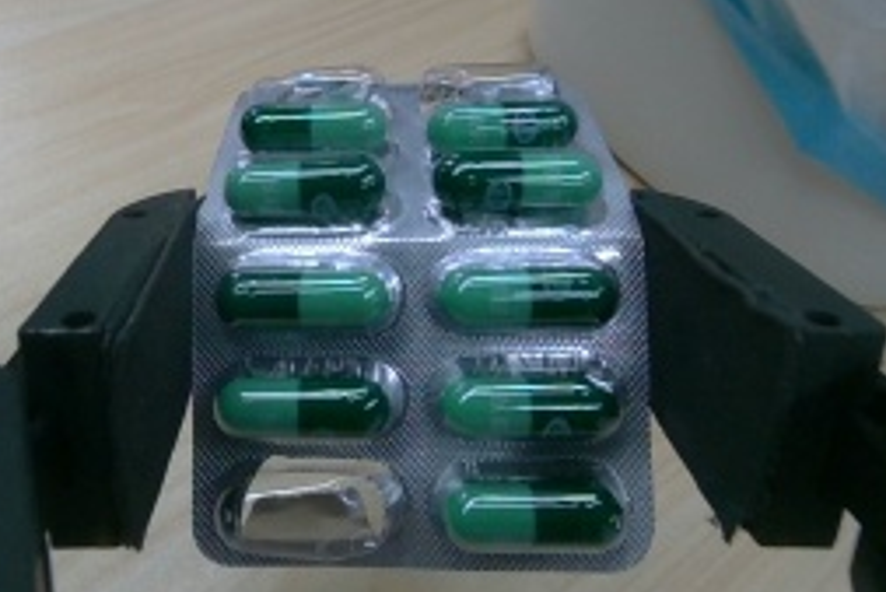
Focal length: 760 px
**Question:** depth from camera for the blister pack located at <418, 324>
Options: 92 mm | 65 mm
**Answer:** 92 mm

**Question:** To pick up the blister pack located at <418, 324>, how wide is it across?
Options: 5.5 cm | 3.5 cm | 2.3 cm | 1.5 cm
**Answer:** 5.5 cm

